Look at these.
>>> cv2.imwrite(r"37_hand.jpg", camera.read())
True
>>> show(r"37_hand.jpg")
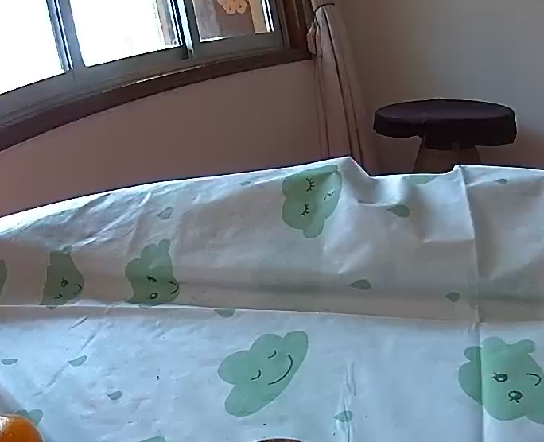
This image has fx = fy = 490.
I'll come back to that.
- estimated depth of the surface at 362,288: 28.4 centimeters
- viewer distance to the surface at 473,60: 210.9 centimeters
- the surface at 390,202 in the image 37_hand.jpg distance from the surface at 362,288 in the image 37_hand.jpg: 6.1 centimeters
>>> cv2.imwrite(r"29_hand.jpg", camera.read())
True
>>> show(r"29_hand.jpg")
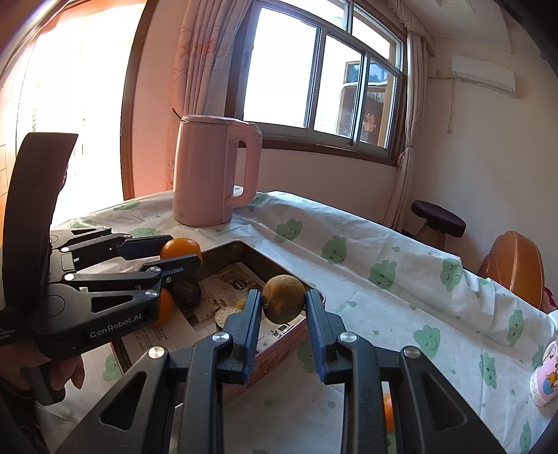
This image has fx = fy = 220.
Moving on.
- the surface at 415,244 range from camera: 31.5 centimeters
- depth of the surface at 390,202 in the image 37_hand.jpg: 30.4 centimeters
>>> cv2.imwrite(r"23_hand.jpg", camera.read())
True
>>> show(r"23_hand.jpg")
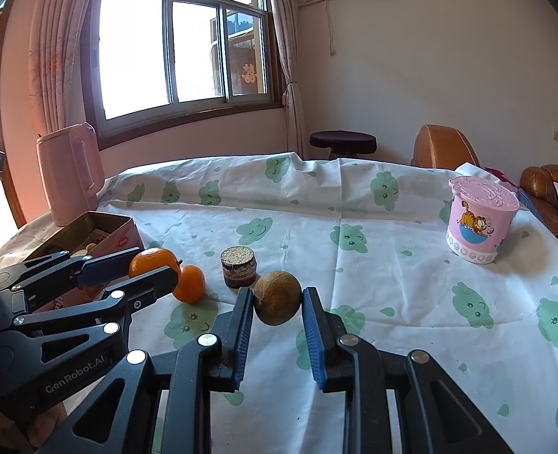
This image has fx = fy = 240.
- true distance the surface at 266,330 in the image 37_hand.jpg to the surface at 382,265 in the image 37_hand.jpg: 7.8 centimeters
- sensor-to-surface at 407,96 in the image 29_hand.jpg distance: 149.6 centimeters
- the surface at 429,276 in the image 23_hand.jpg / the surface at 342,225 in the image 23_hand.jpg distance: 13.6 centimeters
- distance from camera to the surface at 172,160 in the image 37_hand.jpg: 166.3 centimeters
